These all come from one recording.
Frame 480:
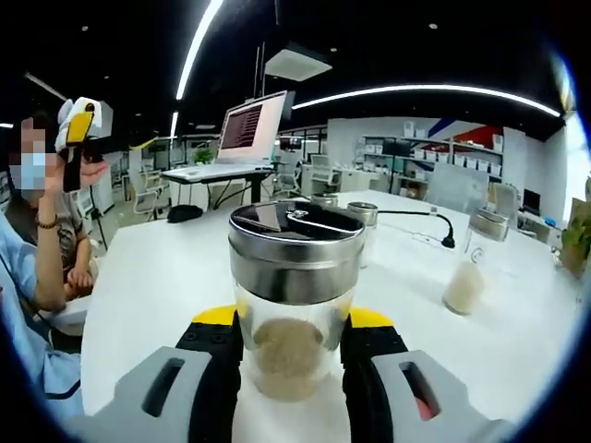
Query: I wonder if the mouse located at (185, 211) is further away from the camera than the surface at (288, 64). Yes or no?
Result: No
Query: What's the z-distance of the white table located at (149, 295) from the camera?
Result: I'd say 17.3 centimetres.
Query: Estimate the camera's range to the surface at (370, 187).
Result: 356.8 centimetres, roughly.
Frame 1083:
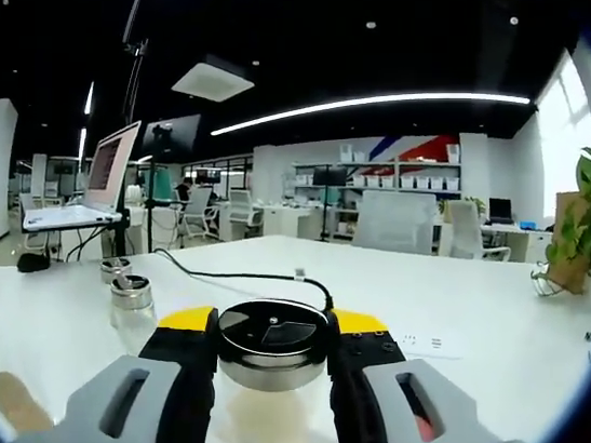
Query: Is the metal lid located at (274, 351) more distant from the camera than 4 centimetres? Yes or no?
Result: Yes
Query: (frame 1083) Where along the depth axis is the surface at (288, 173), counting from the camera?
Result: Looks like 542.6 centimetres.
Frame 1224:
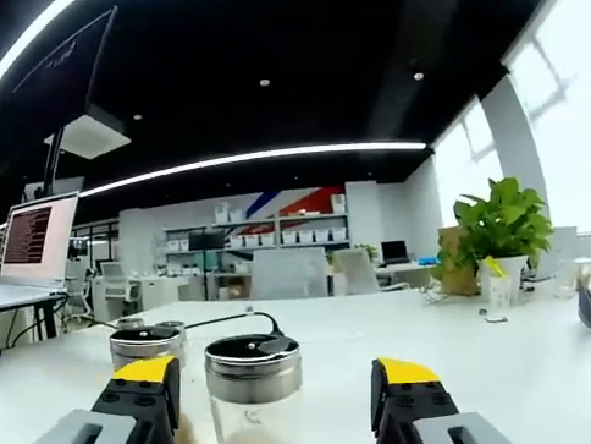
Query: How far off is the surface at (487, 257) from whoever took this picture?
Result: 55.8 centimetres, roughly.
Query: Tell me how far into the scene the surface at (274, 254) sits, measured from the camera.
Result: About 157.0 centimetres from the camera.
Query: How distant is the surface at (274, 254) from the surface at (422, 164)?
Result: roughly 395.4 centimetres
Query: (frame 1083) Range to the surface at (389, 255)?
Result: About 77.3 centimetres.
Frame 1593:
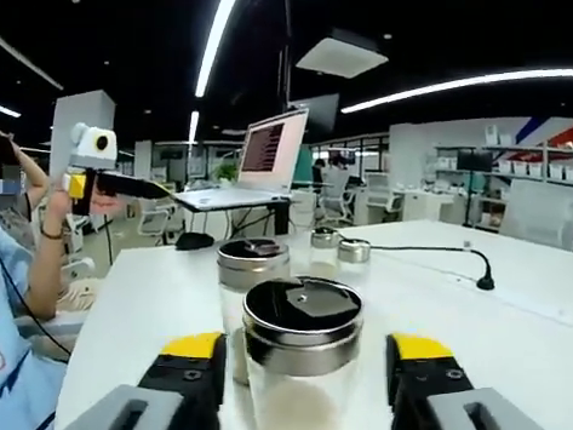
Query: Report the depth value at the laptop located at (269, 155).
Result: 76.6 centimetres or so.
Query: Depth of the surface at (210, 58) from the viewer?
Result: Maybe 281.1 centimetres.
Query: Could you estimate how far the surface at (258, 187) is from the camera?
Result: Looks like 77.8 centimetres.
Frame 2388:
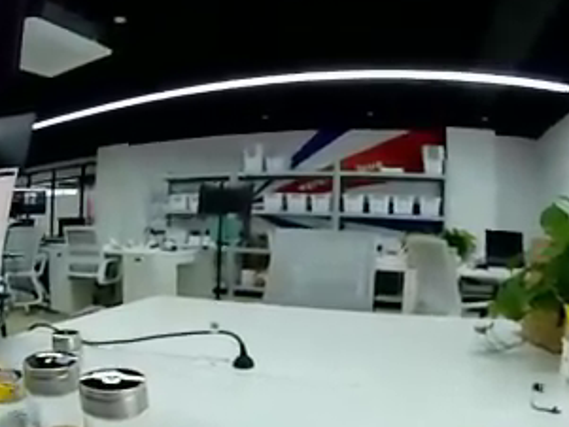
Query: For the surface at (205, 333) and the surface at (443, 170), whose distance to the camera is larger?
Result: That's the surface at (443, 170).
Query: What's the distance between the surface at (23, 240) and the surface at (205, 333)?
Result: 241.5 centimetres or so.
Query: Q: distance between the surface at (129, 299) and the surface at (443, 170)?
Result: About 407.1 centimetres, straight-line.
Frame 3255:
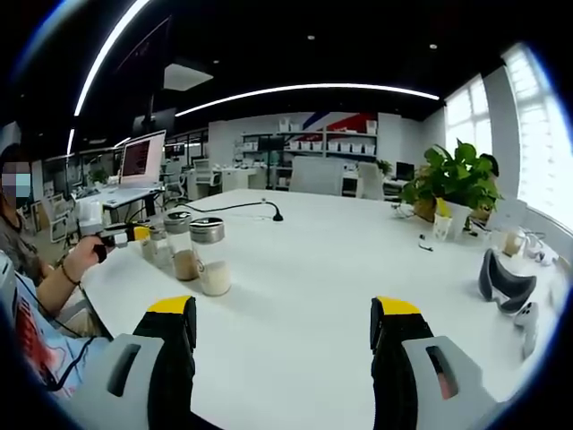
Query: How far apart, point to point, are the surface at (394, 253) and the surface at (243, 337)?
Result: My estimate is 41.4 centimetres.
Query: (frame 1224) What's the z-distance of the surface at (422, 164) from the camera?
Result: Looks like 432.6 centimetres.
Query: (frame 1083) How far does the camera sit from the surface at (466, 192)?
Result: Roughly 348.0 centimetres.
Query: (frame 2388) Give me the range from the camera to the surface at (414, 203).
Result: I'd estimate 500.6 centimetres.
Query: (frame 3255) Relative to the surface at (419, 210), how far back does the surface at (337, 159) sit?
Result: Around 71.8 centimetres deeper.
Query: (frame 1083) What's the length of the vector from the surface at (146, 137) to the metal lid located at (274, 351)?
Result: It's about 204.2 centimetres.
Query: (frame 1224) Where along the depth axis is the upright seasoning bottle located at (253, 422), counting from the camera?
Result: 10.6 centimetres or so.
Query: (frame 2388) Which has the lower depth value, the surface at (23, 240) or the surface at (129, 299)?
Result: The surface at (23, 240) is closest.
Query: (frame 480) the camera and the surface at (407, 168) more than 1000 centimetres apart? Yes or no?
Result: No
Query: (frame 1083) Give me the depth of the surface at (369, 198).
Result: About 129.7 centimetres from the camera.
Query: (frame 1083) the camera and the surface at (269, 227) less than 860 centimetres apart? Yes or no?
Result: Yes
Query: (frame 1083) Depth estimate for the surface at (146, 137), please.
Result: I'd say 152.5 centimetres.
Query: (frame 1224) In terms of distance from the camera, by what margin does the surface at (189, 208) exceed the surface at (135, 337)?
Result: That's about 510.9 centimetres.
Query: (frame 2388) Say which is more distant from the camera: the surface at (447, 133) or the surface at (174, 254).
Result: The surface at (447, 133) is deeper.
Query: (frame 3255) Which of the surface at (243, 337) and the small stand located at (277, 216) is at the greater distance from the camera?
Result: That would be the small stand located at (277, 216).
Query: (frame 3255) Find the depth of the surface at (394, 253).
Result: 43.1 centimetres or so.
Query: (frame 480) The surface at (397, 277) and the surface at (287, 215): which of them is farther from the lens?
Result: Farther: the surface at (397, 277)
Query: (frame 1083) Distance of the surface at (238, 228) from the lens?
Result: Somewhere near 384.7 centimetres.
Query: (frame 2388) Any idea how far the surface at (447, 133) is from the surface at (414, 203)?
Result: About 109.0 centimetres, straight-line.
